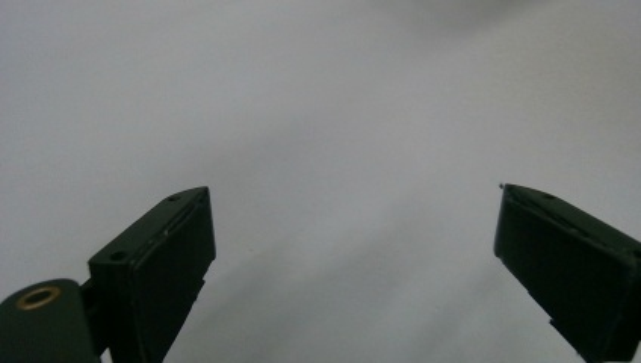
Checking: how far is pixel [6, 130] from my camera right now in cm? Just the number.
16
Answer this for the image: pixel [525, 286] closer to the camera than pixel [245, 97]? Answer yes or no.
Yes
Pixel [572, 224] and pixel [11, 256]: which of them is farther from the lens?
pixel [11, 256]
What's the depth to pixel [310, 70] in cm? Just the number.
19
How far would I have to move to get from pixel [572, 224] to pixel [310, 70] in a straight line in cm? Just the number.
16
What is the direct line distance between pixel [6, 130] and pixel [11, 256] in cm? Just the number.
7
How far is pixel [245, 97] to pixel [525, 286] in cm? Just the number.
15
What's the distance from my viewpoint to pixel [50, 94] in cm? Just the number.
17
